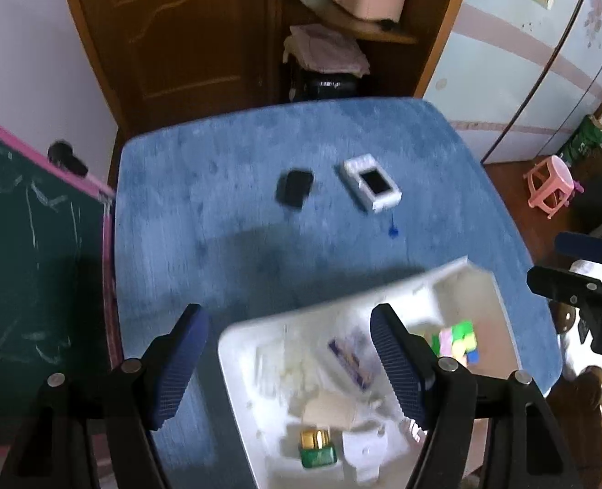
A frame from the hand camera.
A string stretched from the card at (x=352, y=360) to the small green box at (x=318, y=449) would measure 11 centimeters.
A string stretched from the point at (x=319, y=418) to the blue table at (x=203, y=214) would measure 30 centimeters.
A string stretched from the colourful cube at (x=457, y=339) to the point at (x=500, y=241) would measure 24 centimeters.
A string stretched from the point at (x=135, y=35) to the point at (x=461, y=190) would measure 133 centimeters.
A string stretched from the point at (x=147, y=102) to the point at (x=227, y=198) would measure 122 centimeters.
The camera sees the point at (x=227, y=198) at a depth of 38 centimeters.
